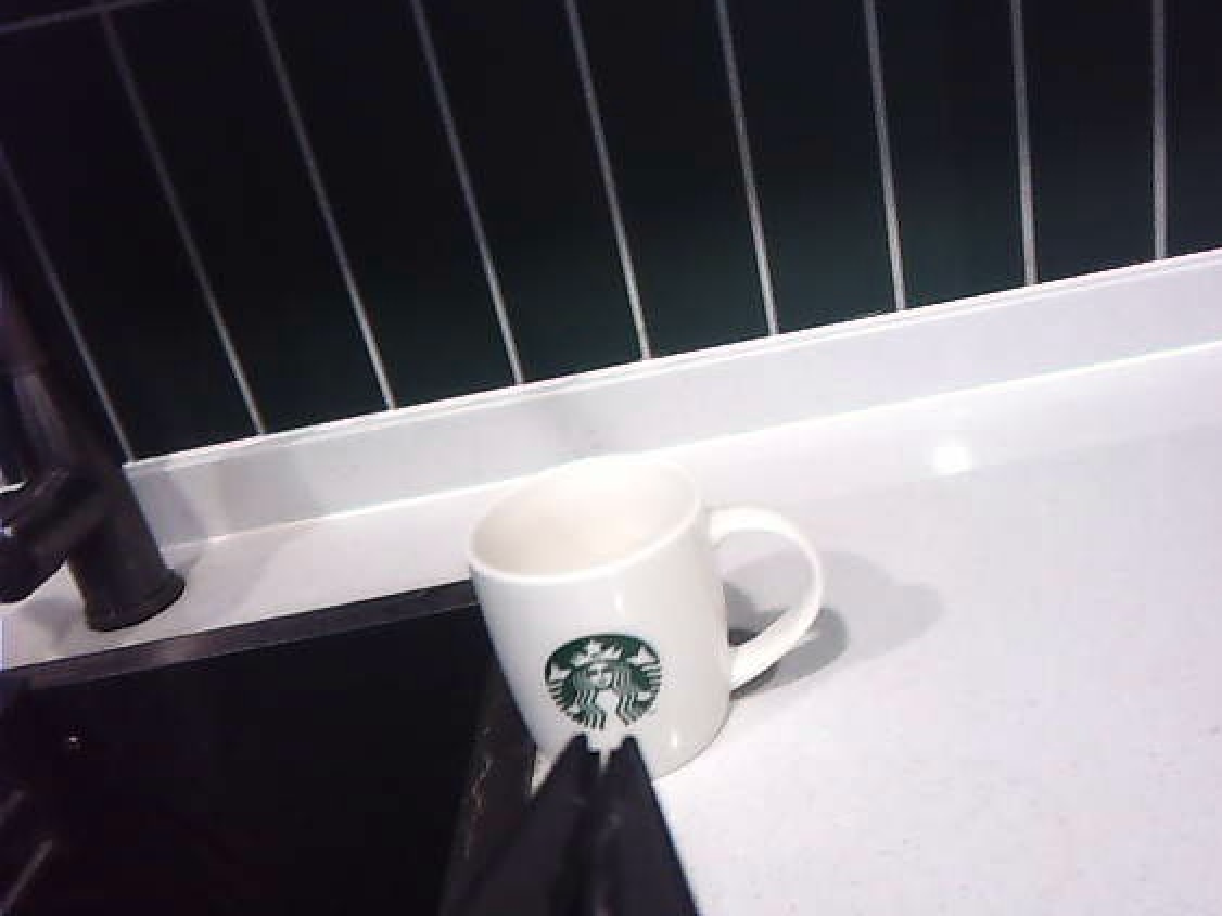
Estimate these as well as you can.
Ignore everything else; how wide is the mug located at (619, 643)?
11.1 cm
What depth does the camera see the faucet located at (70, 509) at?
48.8 cm
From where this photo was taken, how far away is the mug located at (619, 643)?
32.6 cm
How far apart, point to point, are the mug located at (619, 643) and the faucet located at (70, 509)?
32.8 cm
